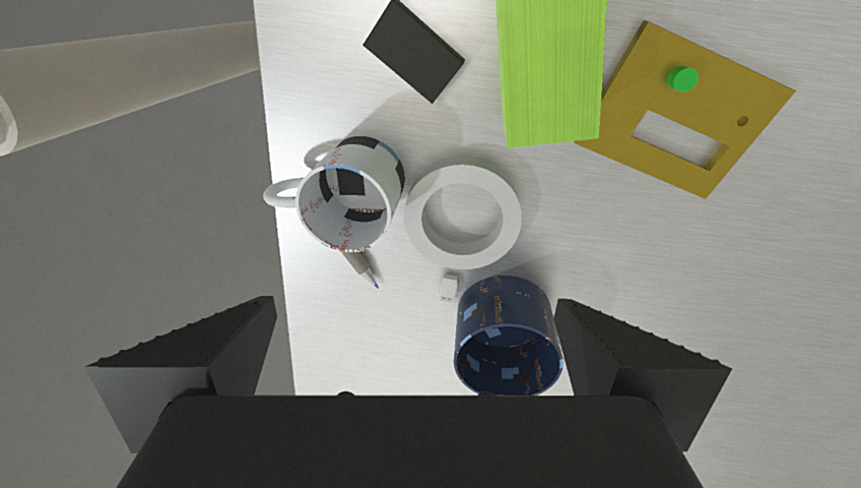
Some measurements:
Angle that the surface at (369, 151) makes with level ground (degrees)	90
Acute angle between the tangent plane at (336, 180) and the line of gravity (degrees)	90
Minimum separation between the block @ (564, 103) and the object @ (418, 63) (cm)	2.7
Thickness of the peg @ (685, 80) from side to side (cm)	1.7
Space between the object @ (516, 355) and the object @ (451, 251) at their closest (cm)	3.0
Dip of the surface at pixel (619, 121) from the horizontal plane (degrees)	0
